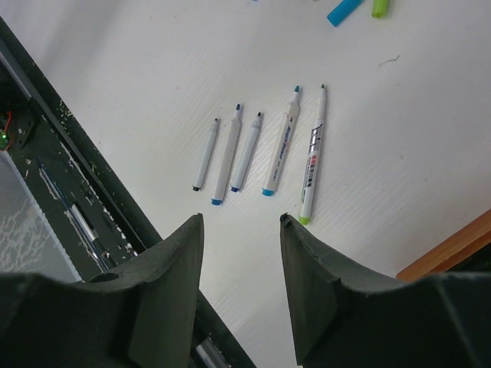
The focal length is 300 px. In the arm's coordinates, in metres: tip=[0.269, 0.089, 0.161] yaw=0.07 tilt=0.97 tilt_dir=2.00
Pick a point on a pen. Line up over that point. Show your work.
Pen: at (238, 182)
Spot straight below the gripper: (313, 202)
Gap right in the image ≈ -0.080 m
Gap up in the image ≈ 0.019 m
Image right, in the arm's axes = (cos(yaw), sin(yaw)) = (cos(0.07), sin(0.07)) = (0.998, 0.070)
Image up, in the arm's axes = (-sin(yaw), cos(yaw)) = (-0.070, 0.998)
Move = gap right × image right + gap up × image up = -0.080 × (0.998, 0.070) + 0.019 × (-0.070, 0.998) = (-0.081, 0.013) m
New position = tip + move = (0.269, 0.089) + (-0.081, 0.013) = (0.188, 0.102) m
Distance to move = √((-0.081)² + 0.013²) = 0.082 m
Lined up to begin with (within 0.02 m)? 0.082 ≥ 0.02, so no
